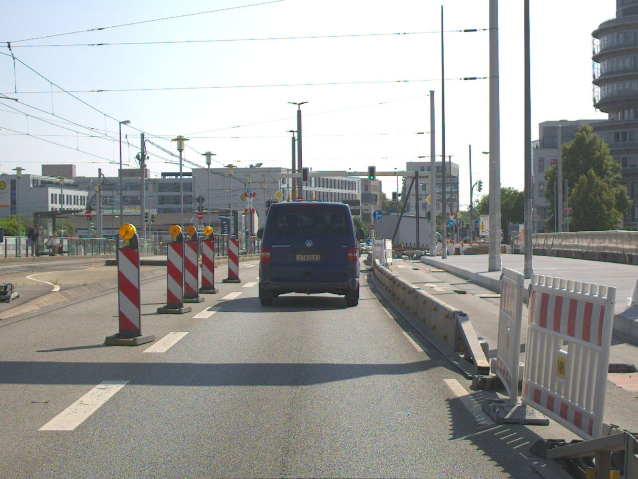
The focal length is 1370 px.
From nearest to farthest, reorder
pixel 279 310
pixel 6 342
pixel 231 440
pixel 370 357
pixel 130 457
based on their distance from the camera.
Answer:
pixel 130 457 → pixel 231 440 → pixel 370 357 → pixel 6 342 → pixel 279 310

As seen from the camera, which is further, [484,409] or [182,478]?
[484,409]

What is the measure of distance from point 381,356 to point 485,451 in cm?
637

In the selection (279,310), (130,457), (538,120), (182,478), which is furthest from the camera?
(538,120)

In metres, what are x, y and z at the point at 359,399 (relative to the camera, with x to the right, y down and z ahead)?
(0.35, 1.37, 11.77)

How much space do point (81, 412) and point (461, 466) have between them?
3471 mm

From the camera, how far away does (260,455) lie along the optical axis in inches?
349

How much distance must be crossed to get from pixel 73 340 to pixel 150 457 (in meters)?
8.61

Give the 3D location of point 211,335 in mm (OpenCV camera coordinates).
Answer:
(-1412, 1255, 17964)

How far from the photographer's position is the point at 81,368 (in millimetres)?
13905

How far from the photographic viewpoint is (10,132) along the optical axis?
23.8 metres

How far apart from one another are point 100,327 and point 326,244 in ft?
20.7

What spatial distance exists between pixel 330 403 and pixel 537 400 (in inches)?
73.8

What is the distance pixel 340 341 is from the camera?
17250 millimetres

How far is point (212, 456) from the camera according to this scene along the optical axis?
342 inches

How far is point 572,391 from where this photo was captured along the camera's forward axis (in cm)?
931

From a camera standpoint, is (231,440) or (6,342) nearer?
(231,440)

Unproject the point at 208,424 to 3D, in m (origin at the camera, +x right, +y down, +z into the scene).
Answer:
(-0.83, 1.37, 10.22)

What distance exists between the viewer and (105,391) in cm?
1207

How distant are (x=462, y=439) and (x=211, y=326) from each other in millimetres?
10265

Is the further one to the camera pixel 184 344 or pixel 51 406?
pixel 184 344

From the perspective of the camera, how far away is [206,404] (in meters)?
11.3

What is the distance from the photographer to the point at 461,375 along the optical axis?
1366 cm
